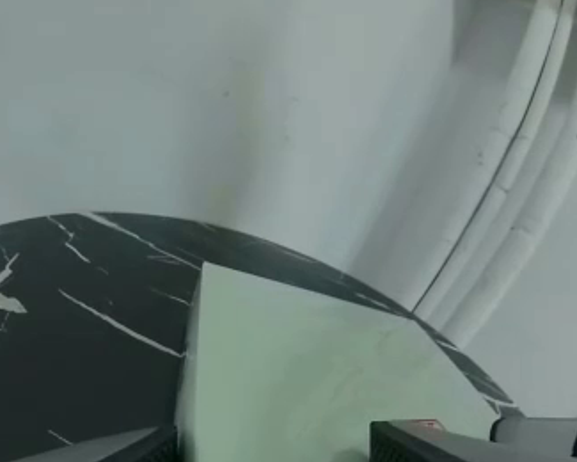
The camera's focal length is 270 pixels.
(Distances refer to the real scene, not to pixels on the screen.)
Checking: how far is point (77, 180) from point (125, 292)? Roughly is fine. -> ~22 cm
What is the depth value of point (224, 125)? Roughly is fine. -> ~45 cm
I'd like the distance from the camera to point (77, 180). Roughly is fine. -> ~31 cm
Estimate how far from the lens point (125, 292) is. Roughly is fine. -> ~21 cm
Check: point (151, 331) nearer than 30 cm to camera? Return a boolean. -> true
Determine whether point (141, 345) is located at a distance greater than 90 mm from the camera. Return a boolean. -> true
